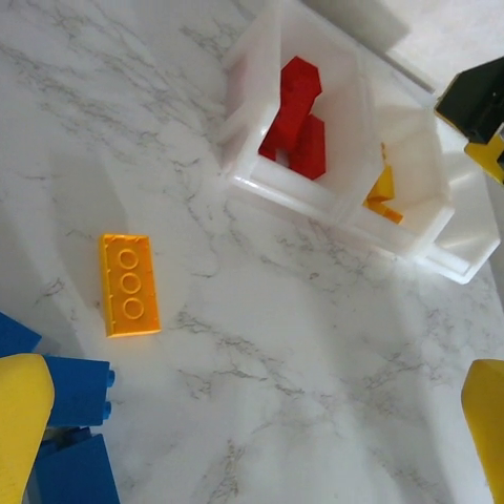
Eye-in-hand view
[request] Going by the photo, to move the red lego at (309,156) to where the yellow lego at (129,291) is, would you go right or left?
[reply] Left.
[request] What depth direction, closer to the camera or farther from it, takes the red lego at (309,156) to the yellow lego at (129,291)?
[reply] Closer.
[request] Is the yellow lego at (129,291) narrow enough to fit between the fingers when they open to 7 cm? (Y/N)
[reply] Y.
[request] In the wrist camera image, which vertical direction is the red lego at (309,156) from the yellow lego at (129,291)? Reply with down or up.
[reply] Up.
